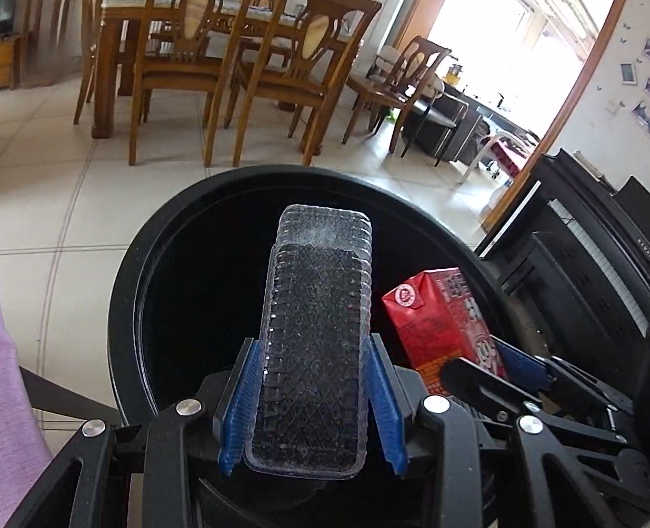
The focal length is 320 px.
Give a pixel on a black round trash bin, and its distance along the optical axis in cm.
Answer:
[130,294], 12.2 cm

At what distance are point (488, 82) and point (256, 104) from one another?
3181 mm

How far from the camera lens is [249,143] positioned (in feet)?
5.743

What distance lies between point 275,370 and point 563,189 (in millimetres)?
1601

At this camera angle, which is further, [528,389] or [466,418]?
[528,389]

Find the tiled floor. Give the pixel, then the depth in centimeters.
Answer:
(56, 210), 94.1 centimeters

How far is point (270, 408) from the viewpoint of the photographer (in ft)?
0.329

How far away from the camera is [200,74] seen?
1.172 meters

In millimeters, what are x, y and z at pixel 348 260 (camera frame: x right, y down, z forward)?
(9, -1, 129)

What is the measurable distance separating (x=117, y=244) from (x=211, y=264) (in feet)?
3.276

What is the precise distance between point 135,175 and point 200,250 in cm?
134.9

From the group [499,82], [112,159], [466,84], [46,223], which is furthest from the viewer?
[499,82]

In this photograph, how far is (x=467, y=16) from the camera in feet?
8.923

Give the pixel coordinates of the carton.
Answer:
[440, 320]

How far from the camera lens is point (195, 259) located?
0.607 ft

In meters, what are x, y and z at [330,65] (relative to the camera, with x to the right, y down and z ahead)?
(0.035, -0.991, 1.409)

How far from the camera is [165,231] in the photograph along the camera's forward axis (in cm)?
15.3

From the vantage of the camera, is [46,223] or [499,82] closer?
[46,223]

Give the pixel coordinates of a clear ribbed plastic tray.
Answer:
[317, 341]

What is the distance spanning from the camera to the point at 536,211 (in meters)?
1.553

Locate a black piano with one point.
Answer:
(598, 273)

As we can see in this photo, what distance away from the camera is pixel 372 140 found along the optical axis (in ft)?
8.481
